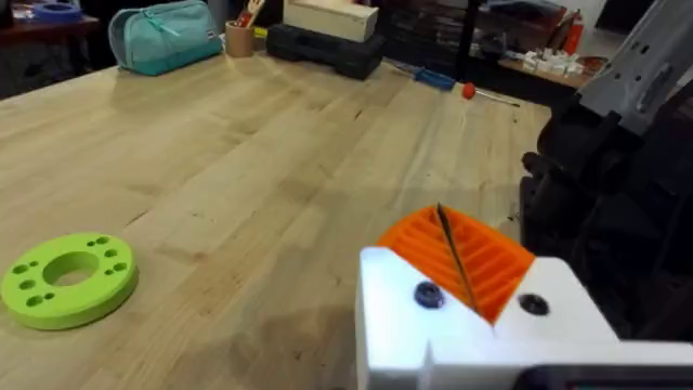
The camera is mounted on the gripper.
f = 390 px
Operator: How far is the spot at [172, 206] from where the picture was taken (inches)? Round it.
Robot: It's about 17 inches away.
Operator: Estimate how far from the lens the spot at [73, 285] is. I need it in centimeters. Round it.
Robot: 30 centimeters or so.
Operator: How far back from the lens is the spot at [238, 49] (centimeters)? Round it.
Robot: The spot at [238, 49] sits about 83 centimeters away.
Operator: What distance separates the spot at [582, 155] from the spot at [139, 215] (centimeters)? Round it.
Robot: ~47 centimeters
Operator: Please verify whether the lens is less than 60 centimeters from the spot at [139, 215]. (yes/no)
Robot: Yes.
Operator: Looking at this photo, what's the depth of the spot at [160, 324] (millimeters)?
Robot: Roughly 305 millimeters from the viewpoint.
